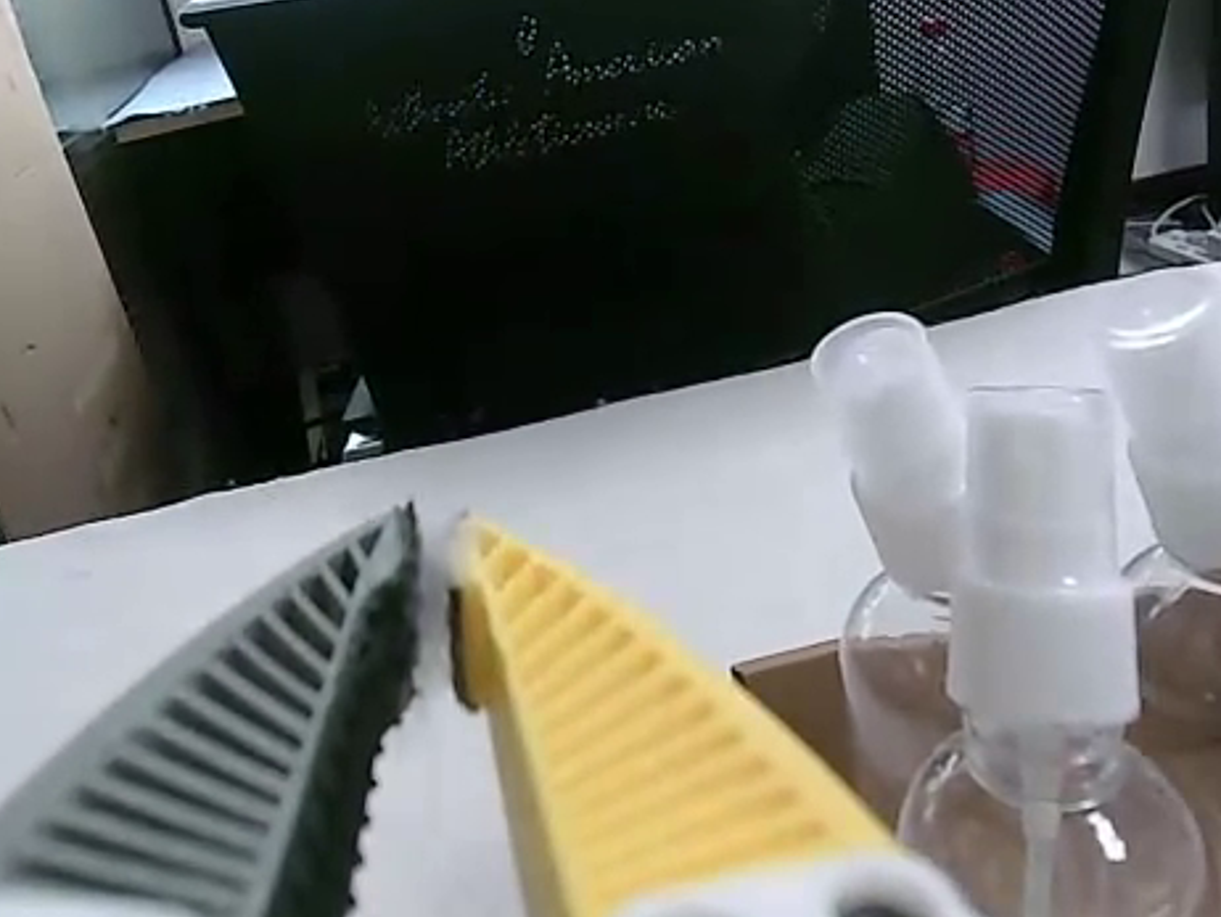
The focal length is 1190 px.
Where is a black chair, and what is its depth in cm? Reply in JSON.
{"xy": [720, 162], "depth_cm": 59.9}
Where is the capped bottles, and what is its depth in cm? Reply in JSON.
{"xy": [1050, 717], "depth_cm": 16.0}
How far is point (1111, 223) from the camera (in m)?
0.669
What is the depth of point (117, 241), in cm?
145.2
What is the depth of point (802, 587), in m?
0.366
